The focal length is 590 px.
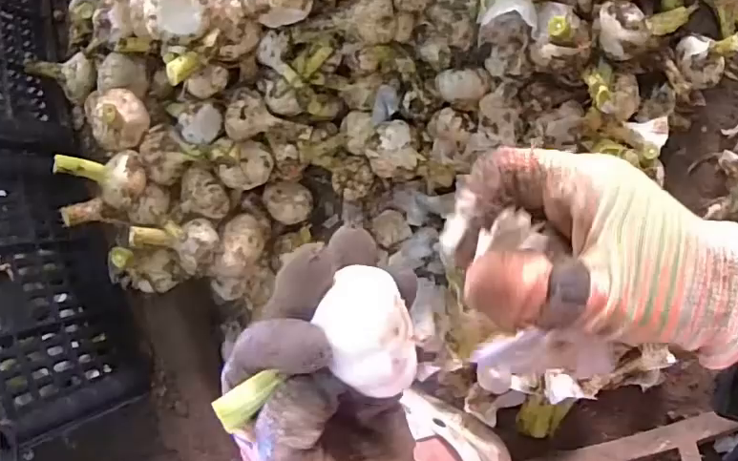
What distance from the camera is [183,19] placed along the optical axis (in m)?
0.477

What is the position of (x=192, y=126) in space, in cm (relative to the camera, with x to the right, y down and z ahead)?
(-18.1, -9.9, 57.0)

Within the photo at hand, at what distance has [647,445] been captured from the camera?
1.770ft

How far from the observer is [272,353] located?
0.693ft

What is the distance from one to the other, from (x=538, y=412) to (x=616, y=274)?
44.7 centimetres

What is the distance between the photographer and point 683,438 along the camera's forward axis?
53.4cm

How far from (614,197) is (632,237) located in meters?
0.016

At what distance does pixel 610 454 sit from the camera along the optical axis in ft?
1.819

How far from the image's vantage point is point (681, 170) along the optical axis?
21.75 inches

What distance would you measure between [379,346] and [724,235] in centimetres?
14.3

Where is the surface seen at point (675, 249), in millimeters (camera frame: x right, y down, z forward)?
(111, 9, 194)

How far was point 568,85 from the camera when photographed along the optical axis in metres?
0.555

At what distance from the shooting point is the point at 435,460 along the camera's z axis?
1.816 feet

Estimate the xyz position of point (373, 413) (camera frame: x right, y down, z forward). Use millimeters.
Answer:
(-1, 83, 259)

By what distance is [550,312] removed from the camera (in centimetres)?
19.1
